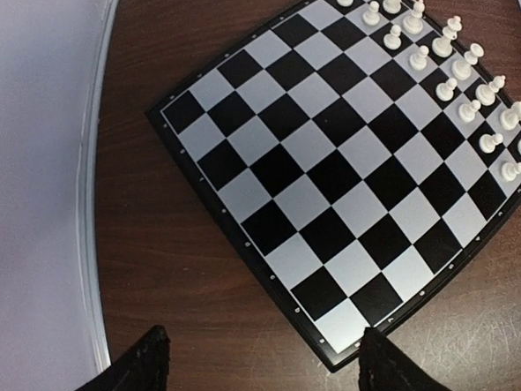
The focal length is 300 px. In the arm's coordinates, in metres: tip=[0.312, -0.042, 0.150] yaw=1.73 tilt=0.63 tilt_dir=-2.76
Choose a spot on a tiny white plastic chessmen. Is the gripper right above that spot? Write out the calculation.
Tiny white plastic chessmen: at (462, 66)
Going straight down, the gripper lands at: (290, 292)
Gap right in the image ≈ 0.160 m
Gap up in the image ≈ 0.180 m
Image right, in the arm's axes = (cos(yaw), sin(yaw)) = (cos(1.73), sin(1.73)) = (-0.159, 0.987)
Image up, in the arm's axes = (-sin(yaw), cos(yaw)) = (-0.987, -0.159)
Move = gap right × image right + gap up × image up = 0.160 × (-0.159, 0.987) + 0.180 × (-0.987, -0.159) = (-0.203, 0.129) m
New position = tip + move = (0.312, -0.042) + (-0.203, 0.129) = (0.109, 0.087) m
Distance to move = √((-0.203)² + 0.129²) = 0.241 m
Lined up (within 0.02 m)? 0.241 ≥ 0.02, so no
